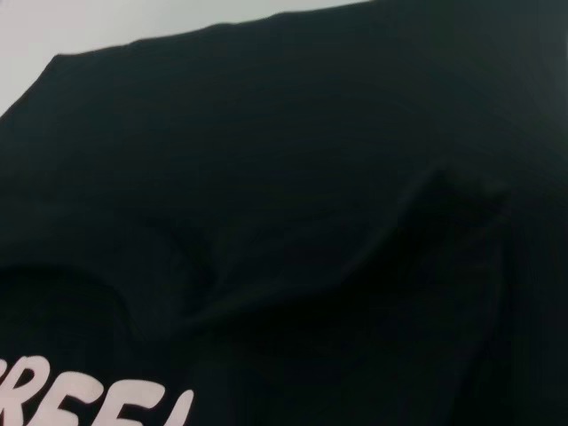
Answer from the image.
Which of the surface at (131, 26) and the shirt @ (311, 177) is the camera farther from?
the surface at (131, 26)

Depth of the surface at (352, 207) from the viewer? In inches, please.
12.8 in

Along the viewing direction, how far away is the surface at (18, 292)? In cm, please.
36.1 cm

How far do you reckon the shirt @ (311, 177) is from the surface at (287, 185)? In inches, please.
0.7 in

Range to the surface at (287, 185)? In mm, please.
358 mm

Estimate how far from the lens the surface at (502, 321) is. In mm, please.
245 mm

